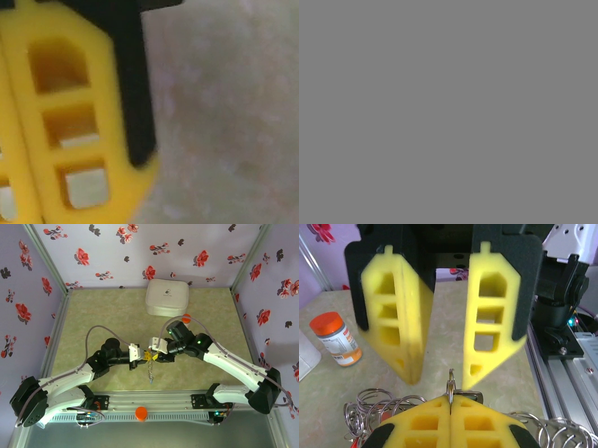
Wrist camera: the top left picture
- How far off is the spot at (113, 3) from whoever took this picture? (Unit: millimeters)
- 81 millimeters
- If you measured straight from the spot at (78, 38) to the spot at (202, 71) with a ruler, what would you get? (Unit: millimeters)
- 284 millimeters
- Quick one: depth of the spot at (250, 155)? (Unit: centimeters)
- 33.3 centimeters
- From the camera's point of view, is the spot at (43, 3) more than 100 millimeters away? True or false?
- false
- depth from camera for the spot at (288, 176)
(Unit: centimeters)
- 33.0 centimeters
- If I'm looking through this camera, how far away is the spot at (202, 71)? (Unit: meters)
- 0.359 meters
